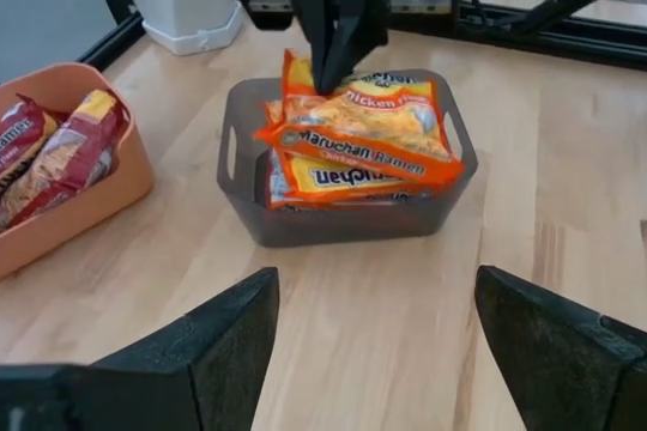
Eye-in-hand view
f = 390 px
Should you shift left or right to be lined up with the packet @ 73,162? left
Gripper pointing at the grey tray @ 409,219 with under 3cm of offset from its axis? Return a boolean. false
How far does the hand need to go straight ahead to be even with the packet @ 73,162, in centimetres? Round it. around 18cm
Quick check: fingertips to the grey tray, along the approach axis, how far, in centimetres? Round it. around 21cm
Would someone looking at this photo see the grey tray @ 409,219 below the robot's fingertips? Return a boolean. false
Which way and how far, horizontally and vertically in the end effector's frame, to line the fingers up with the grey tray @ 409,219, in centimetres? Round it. right by 4cm and down by 5cm
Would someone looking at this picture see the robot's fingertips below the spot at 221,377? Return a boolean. false
